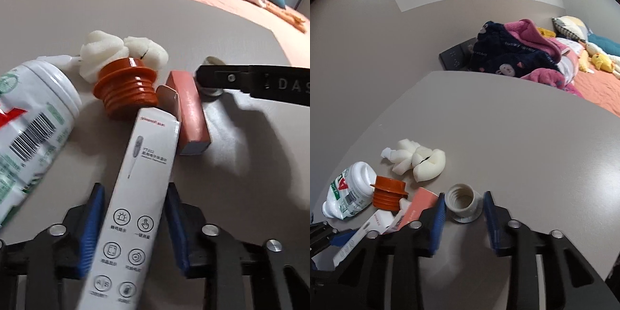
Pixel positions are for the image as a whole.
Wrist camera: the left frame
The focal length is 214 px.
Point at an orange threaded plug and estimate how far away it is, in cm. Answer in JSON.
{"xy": [128, 92], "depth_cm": 12.4}
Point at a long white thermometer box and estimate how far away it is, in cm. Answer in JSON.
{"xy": [131, 216], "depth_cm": 9.6}
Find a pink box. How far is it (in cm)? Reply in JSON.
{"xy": [190, 109], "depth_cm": 14.3}
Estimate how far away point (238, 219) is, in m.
0.130
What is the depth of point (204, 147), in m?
0.141
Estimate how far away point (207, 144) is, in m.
0.137
